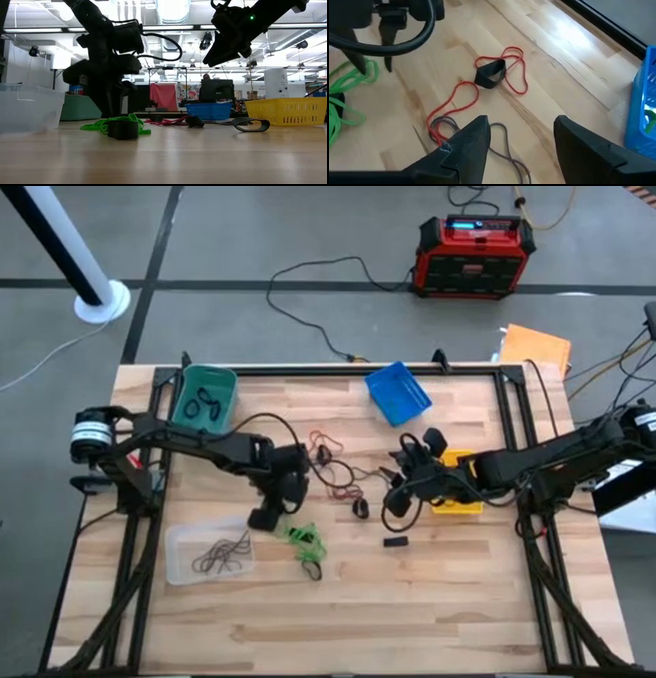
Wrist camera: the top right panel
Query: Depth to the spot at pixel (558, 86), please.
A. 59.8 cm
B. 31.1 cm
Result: B.
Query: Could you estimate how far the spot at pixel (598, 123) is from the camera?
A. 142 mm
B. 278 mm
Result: B.
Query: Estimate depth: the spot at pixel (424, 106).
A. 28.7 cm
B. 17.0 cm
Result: A.
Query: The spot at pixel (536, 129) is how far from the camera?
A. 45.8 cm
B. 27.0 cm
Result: B.
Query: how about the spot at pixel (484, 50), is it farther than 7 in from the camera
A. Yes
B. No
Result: A.
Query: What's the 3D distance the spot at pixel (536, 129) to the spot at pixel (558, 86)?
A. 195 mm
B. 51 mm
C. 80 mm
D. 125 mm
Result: C.
